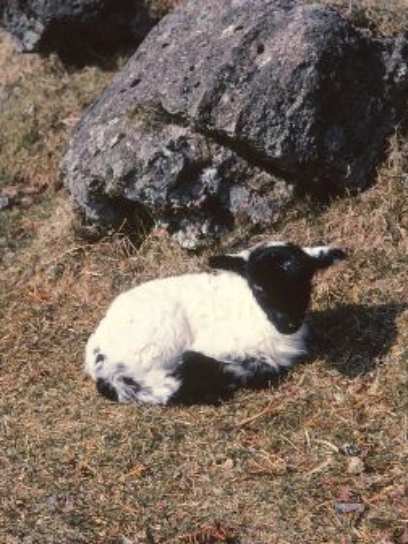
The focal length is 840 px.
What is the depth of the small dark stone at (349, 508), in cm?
436.3
